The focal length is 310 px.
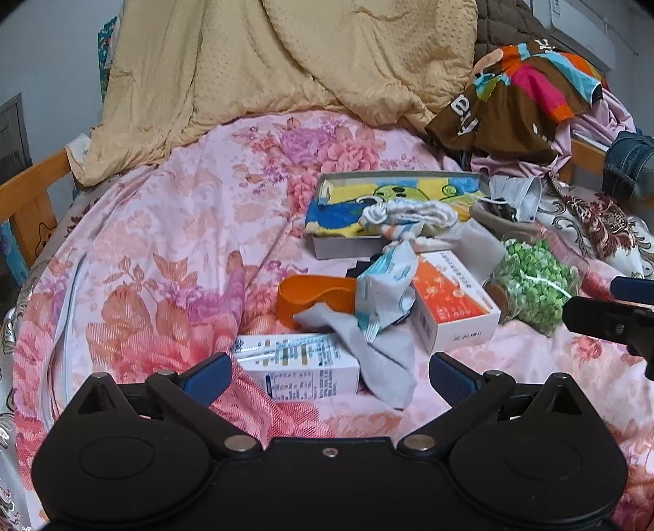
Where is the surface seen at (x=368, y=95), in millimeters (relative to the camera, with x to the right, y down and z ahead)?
(91, -457, 647)

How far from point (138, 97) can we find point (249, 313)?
0.866 m

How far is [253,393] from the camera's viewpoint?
0.657 ft

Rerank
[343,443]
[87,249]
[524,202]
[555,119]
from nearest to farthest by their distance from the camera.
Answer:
[343,443]
[87,249]
[524,202]
[555,119]

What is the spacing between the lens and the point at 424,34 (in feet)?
2.134

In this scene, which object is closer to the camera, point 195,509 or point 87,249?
point 195,509

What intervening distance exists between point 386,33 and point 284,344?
40.71 inches

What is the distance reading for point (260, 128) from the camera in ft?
2.113

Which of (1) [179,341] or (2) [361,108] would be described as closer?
(1) [179,341]

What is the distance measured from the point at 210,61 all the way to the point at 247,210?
53.6cm

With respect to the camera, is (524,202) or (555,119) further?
(555,119)

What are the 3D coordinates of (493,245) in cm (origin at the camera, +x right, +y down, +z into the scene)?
(19.6, -4.3, 33.0)

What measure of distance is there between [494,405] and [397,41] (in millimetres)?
1072

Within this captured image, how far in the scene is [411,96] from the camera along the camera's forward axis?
25.31 inches

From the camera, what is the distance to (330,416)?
0.208 m

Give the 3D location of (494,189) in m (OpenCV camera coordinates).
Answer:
(0.248, -0.140, 0.403)

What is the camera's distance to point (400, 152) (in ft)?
2.251

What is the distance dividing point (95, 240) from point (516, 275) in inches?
19.91

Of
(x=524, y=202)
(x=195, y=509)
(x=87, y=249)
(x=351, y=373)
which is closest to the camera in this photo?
(x=195, y=509)

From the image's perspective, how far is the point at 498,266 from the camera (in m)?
0.340

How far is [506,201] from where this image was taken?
0.357m

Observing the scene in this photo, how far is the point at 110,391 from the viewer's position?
70mm

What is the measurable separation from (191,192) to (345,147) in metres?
0.368
